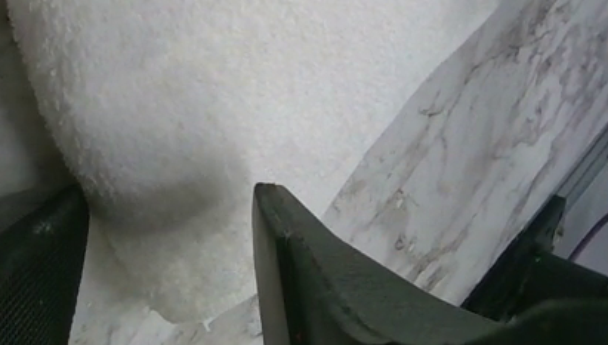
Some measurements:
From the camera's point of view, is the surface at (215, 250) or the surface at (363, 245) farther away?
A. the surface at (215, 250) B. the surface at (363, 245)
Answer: B
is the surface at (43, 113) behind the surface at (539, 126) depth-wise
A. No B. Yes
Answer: A
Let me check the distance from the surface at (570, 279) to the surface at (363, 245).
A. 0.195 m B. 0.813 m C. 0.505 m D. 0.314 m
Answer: D
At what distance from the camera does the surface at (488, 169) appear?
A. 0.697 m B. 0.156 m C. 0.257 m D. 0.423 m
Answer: D
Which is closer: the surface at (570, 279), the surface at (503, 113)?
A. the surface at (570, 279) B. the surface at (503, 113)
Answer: B
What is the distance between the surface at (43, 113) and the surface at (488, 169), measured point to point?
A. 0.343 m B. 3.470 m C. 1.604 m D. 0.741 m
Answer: A
